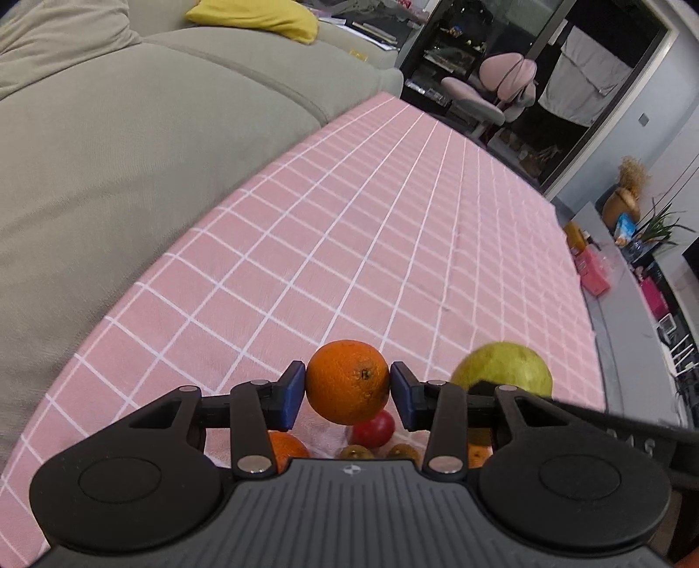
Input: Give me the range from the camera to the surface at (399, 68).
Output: That's 213.6 centimetres.
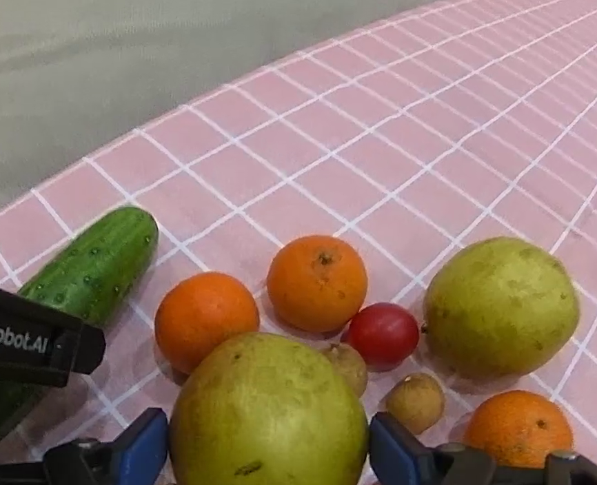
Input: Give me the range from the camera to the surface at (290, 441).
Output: That's 11.3 centimetres.
